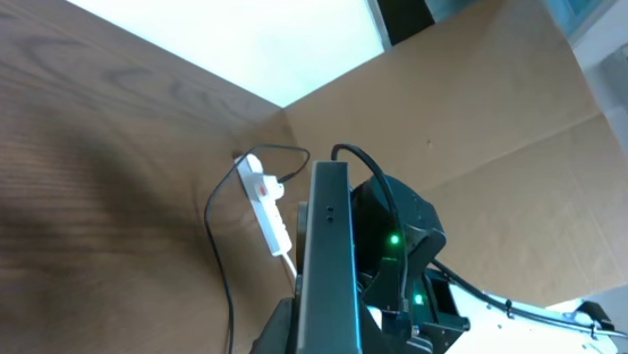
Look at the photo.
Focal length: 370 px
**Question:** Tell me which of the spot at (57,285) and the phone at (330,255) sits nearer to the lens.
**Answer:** phone at (330,255)

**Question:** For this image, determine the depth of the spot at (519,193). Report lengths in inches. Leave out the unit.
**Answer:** 36.4

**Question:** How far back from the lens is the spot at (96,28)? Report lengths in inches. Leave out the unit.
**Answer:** 21.0

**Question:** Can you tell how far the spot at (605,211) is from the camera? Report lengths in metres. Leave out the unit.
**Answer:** 0.859

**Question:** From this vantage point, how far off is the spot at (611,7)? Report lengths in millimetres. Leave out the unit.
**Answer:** 2057

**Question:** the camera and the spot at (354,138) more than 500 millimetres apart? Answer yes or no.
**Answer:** yes

